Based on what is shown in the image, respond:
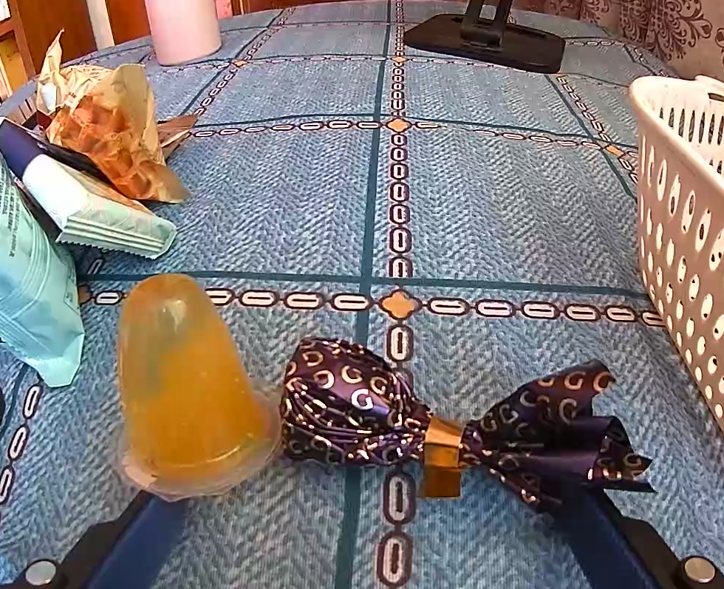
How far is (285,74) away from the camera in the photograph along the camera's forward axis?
11.94 inches

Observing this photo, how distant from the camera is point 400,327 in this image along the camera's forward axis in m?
0.141

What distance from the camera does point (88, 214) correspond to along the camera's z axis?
0.127 meters

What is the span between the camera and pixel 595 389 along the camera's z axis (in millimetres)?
82

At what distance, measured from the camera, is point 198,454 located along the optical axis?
9.4 centimetres

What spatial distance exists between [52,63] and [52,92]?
0.014 m

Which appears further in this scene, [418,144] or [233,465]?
[418,144]

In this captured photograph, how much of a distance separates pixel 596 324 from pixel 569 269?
0.088 ft

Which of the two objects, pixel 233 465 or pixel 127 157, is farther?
pixel 127 157

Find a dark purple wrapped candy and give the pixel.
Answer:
(445, 426)

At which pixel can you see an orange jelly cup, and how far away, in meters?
[187,390], 0.092 meters

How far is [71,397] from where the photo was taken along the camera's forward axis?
12.7 centimetres

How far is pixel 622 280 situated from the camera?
0.153 m

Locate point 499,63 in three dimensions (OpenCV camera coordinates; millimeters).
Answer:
(108, -189, 323)

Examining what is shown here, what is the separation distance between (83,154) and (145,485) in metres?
0.130

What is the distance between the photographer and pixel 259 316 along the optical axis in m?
0.146

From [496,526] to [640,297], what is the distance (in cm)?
10.6

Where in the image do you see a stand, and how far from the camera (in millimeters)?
(487,38), 326 millimeters

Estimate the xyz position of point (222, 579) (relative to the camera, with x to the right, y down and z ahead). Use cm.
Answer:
(-3.5, 6.8, 9.1)

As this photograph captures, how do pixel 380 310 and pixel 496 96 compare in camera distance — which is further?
pixel 496 96
